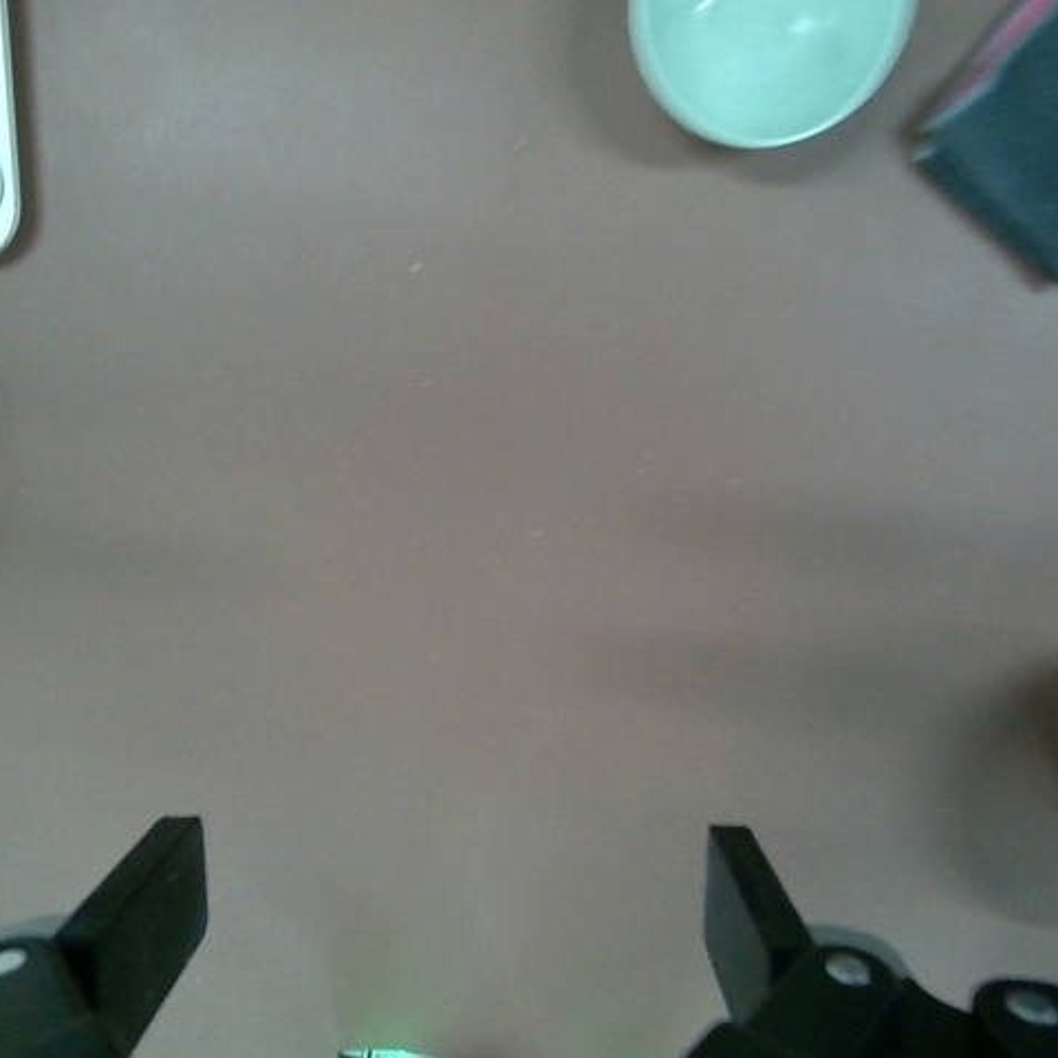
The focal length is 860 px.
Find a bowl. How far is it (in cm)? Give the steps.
Position in the image: (746, 71)
Endpoints: (642, 73), (887, 73)
Span in pixels = 887 - 642 = 245 px
Real span ≈ 10.9 cm
Distance = focal length · real span / span in pixels = 860 · 10.9 / 245 = 38.3 cm
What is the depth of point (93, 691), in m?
0.549
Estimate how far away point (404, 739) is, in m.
0.546
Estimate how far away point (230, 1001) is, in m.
0.616
